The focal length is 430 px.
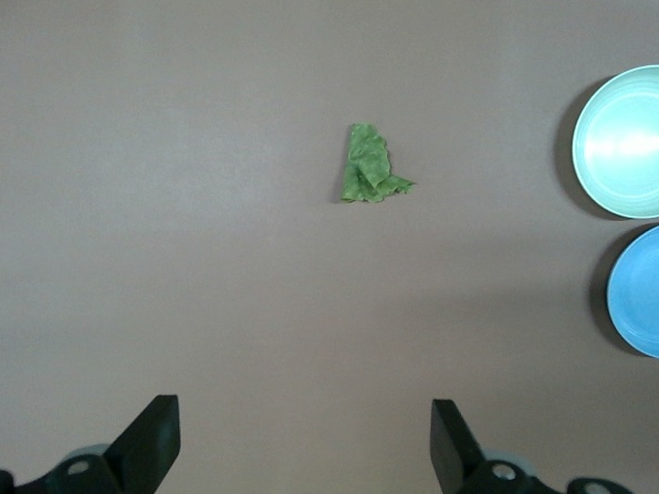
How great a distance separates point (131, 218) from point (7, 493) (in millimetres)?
569

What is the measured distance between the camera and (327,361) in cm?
63.3

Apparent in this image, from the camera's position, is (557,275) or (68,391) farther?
(68,391)

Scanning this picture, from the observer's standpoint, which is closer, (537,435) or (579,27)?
(579,27)

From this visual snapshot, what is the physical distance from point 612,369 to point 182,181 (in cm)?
68.4

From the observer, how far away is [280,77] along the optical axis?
0.60 meters

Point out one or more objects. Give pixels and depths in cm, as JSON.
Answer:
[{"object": "empty blue plate", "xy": [650, 290], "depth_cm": 60.2}, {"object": "wrinkled green lettuce", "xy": [370, 168], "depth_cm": 58.8}, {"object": "mint green plate", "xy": [630, 140], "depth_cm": 58.2}]

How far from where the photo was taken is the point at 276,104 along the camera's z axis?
600mm

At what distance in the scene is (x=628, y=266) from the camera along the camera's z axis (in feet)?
1.97

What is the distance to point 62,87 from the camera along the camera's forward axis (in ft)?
2.00

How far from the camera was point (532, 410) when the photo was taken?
2.065 ft

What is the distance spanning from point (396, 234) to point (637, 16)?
16.93 inches

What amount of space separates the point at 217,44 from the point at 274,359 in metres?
0.46

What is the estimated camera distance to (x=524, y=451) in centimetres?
63.5

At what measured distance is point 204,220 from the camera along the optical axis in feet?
2.03

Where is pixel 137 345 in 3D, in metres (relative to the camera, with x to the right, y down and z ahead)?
(-0.289, 0.149, 0.641)

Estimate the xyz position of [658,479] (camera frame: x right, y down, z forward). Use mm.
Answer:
(498, 352, 633)
